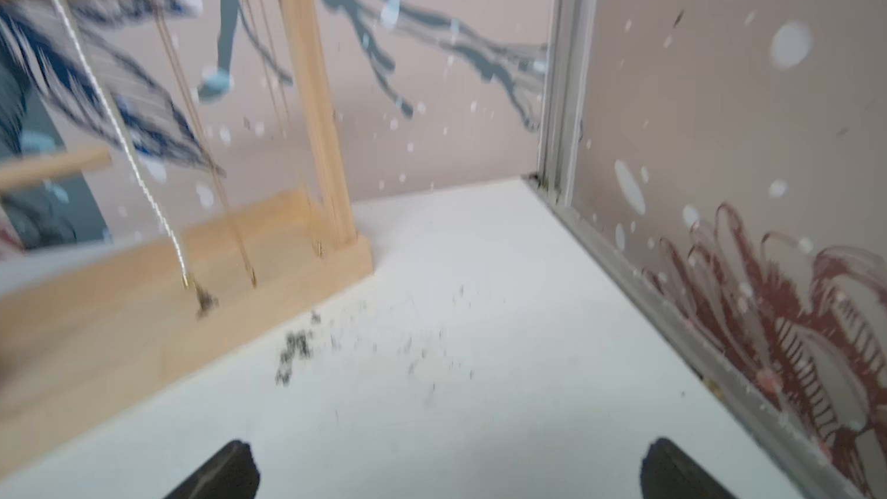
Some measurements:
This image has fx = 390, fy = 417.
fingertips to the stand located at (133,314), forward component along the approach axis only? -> Looks like 220 millimeters.
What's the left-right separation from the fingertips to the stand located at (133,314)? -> About 284 millimeters to the left, I think.
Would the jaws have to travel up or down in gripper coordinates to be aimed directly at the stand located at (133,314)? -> It's down in the gripper's frame.
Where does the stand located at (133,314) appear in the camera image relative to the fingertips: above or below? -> In the camera image, the stand located at (133,314) is above the fingertips.
